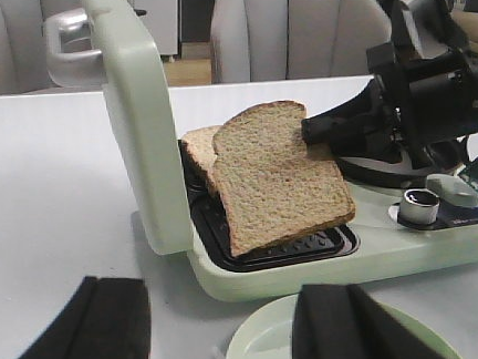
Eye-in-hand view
Q1. Is the bread at pixel (283, 192) small enough across to fit a 6 cm opening? Write 1 for yes and 0 for no.
A1. 0

